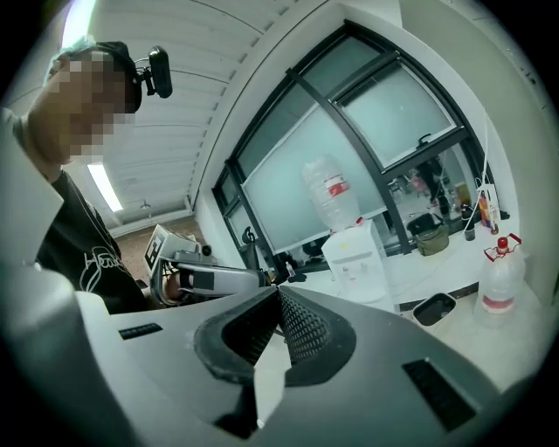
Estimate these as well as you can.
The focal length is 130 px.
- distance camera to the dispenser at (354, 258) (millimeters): 645
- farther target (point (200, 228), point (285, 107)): point (200, 228)
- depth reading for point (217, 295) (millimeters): 133
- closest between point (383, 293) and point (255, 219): point (383, 293)
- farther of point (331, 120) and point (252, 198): point (252, 198)
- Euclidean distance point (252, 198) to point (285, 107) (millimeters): 1366
